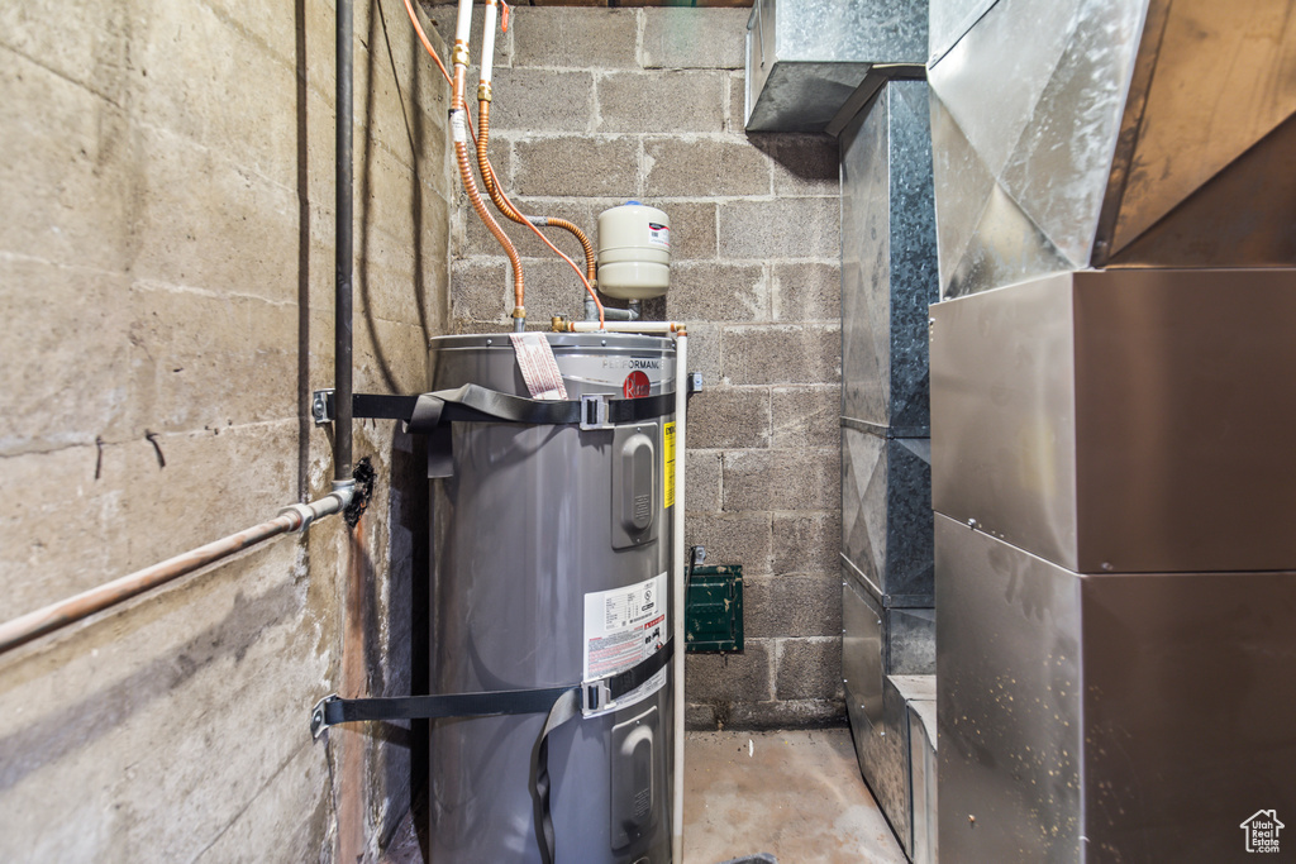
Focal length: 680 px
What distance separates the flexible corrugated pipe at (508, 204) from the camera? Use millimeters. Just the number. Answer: 1710
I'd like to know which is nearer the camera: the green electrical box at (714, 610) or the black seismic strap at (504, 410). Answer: black seismic strap
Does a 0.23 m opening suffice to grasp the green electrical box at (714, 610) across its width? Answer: Yep.
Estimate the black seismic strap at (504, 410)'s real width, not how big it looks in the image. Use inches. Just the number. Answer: 2.1
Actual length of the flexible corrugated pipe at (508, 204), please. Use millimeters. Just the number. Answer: 542
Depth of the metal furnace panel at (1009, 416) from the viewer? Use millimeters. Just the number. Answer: 1179
